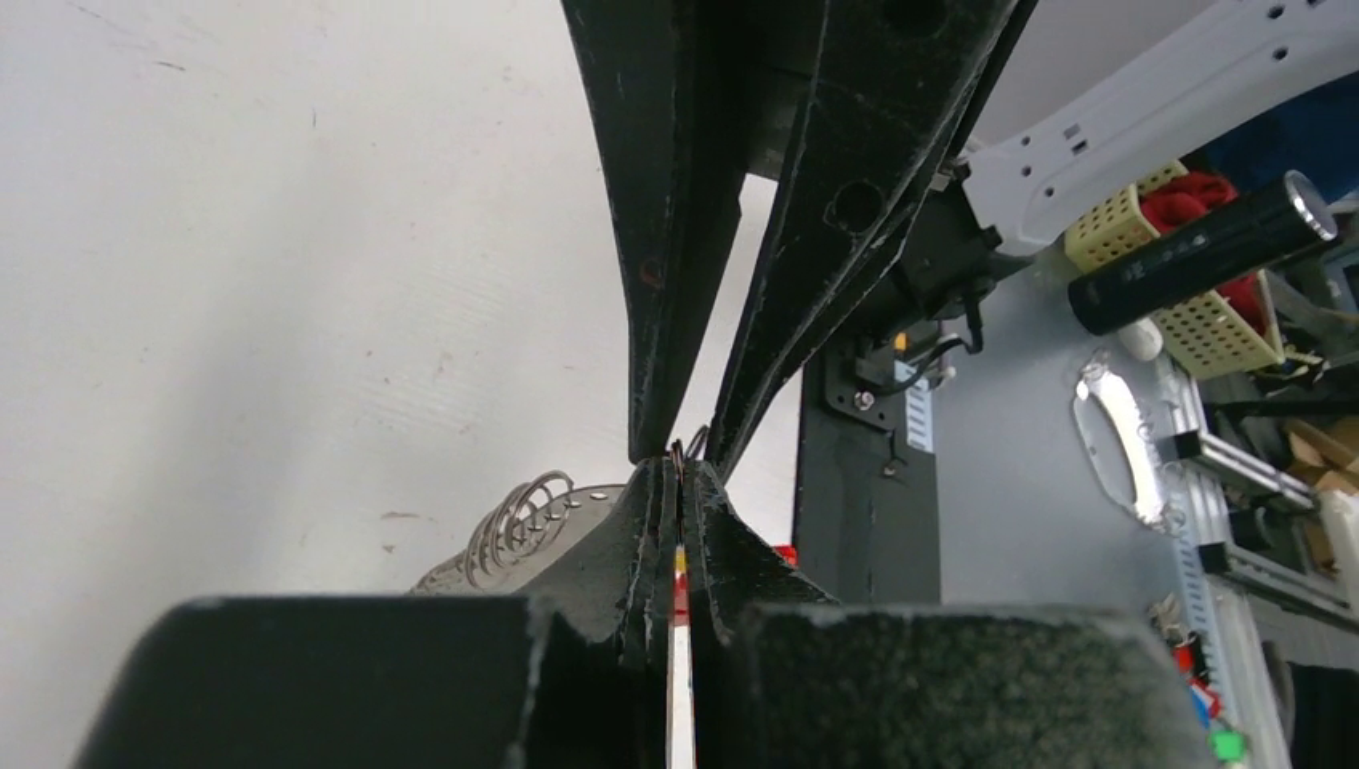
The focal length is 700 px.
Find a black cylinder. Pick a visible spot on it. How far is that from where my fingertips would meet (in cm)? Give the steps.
Where the fingertips would meet: at (681, 477), depth ~ 14.9 cm
Black cylinder: at (1276, 220), depth ~ 60.4 cm
Forward = object depth - fingertip depth = 60.4 - 14.9 = 45.5 cm
Right of the fingertips ~ 51.9 cm
Down from the fingertips ~ -16.8 cm
Distance = sqrt(forward**2 + right**2 + down**2) = sqrt(45.5**2 + 51.9**2 + (-16.8)**2) = 71.0 cm
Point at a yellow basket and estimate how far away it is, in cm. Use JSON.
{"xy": [1215, 345], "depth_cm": 80.6}
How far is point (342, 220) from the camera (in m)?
0.38
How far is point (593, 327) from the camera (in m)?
0.43
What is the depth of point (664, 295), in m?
0.14
